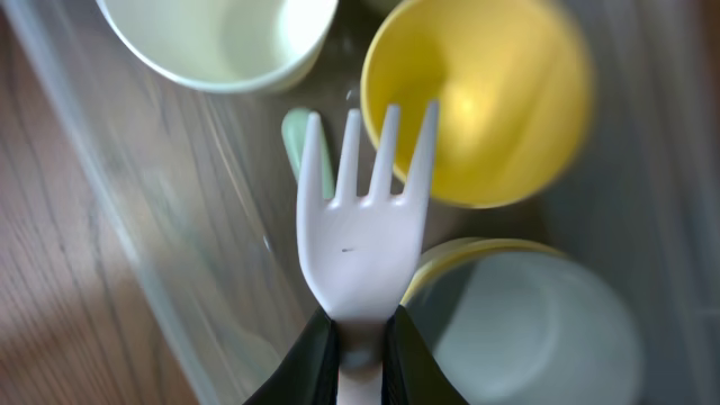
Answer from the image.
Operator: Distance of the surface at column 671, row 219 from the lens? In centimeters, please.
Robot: 22.2 centimeters.
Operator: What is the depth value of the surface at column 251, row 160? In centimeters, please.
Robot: 20.6 centimeters.
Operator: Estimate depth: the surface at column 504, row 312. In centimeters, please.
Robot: 20.7 centimeters.
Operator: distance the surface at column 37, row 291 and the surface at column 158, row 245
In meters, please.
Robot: 0.078 meters.
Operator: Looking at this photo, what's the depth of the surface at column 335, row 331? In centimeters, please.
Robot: 8.0 centimeters.
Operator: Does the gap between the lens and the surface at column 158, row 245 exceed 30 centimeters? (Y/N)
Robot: N.
